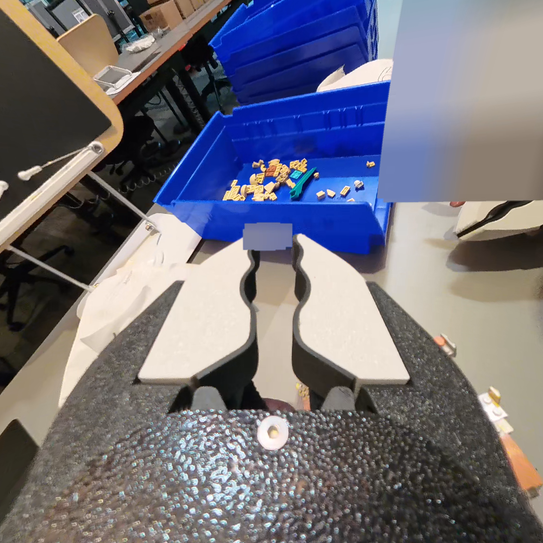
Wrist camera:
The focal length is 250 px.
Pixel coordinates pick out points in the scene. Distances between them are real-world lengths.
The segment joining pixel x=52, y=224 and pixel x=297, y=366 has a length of 3.22 m.
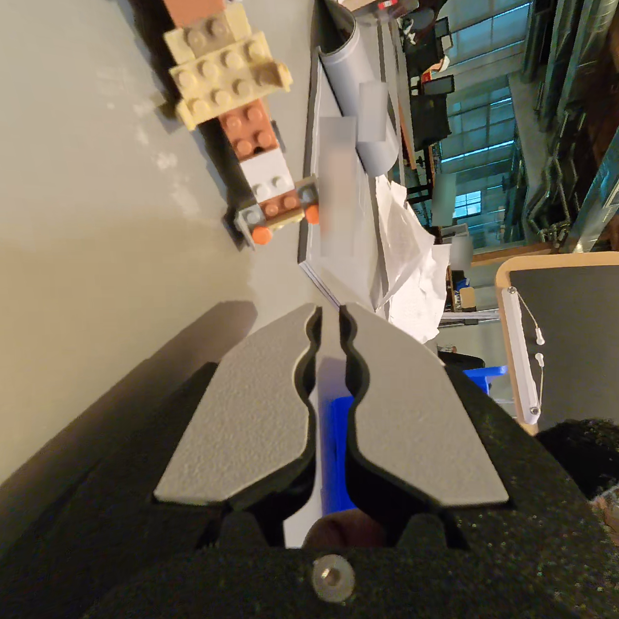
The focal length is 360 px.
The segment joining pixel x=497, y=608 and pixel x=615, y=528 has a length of 6.71 m.
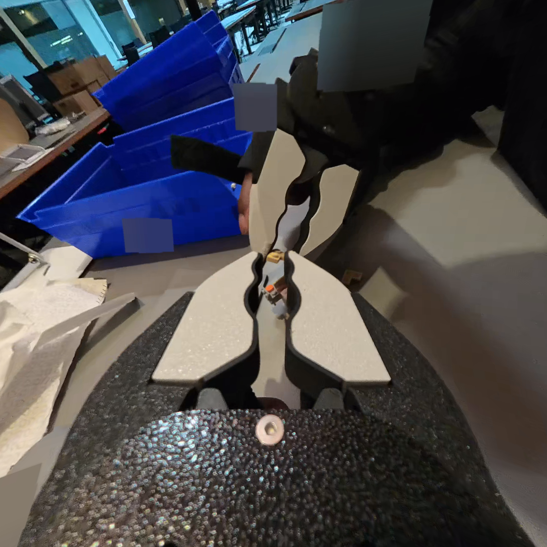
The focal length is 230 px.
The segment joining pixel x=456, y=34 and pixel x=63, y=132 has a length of 2.34 m.
